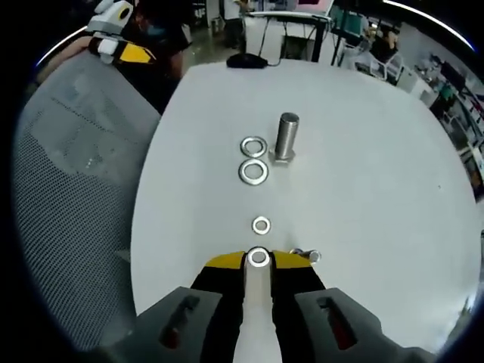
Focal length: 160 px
* **gripper opening for the small shiny washer at pixel 251,162:** 3.6 cm
* **the small shiny washer at pixel 251,162 z-depth:** 20.1 cm
